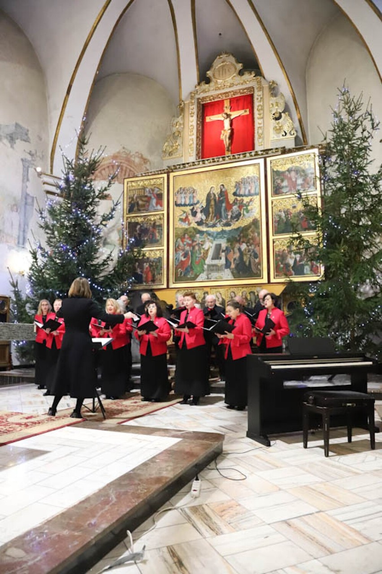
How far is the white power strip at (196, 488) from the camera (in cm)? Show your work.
Edges: (197, 476), (194, 498)
True size ≈ 16.3 cm
Apparent size = √((197 − 194)² + (498 − 476)²) = 22 px
Focal length ≈ 450 px
Depth = focal length × true size / apparent size = 450 × 16.3 / 22 = 333.4 cm
